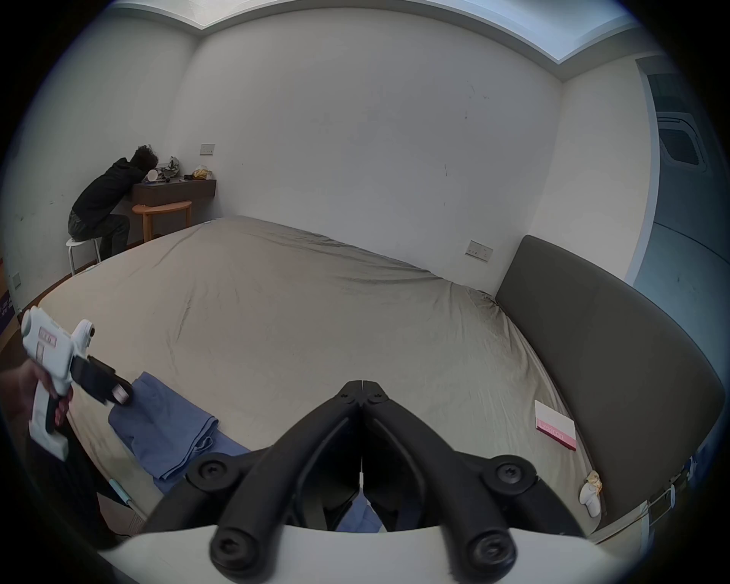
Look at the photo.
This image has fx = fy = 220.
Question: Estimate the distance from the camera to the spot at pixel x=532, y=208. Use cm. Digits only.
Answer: 108.2

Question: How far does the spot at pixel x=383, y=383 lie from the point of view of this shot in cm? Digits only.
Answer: 49.3

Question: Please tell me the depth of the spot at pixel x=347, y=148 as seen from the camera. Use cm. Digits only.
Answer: 112.0

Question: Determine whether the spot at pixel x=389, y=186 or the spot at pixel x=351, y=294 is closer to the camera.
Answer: spot at pixel x=351, y=294

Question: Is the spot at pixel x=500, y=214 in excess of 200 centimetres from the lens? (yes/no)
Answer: No

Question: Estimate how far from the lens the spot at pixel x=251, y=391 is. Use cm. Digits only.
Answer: 37.0

